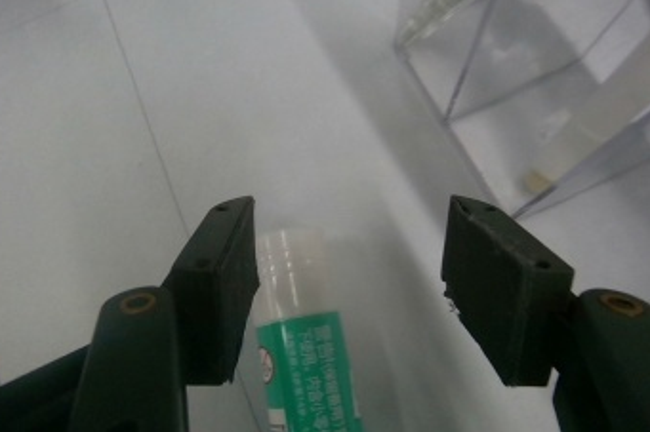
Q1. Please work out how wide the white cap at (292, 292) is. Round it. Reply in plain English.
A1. To grasp the white cap at (292, 292), the gripper must open about 0.02 m.

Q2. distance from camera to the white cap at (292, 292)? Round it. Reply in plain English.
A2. Along the camera's viewing axis, the white cap at (292, 292) is 0.11 m out.

